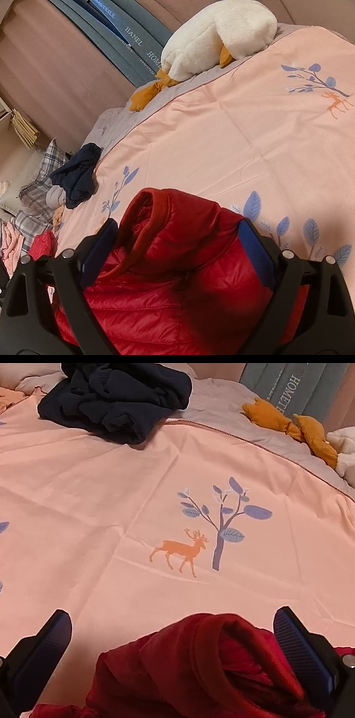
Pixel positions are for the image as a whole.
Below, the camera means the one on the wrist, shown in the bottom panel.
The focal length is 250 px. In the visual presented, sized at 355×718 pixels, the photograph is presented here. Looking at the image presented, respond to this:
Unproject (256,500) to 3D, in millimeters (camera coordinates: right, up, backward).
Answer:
(149, 75, -441)

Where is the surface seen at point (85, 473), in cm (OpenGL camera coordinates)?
(-13.9, 10.1, -34.4)

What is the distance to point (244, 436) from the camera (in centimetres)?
48.0

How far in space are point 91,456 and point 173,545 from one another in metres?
0.22

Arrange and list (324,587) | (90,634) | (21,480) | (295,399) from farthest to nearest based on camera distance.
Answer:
(295,399), (324,587), (21,480), (90,634)

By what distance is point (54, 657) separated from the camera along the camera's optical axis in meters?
0.09

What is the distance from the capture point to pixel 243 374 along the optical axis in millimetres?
925

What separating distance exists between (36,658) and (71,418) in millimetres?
476

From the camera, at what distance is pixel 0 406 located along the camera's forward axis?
1.267 feet

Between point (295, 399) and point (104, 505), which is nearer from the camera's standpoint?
point (104, 505)

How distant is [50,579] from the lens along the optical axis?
0.707 feet

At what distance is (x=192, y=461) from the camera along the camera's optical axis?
1.527 feet

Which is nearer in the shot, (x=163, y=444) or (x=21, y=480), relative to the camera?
(x=21, y=480)

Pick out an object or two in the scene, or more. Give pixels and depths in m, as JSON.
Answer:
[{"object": "pink deer-print duvet", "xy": [136, 489], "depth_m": 0.352}, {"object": "navy garment", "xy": [117, 393], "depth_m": 0.382}]

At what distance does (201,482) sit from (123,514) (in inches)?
6.92

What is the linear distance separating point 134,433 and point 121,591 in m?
0.31

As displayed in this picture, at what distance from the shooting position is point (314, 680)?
0.07 metres

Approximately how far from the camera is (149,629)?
0.21m
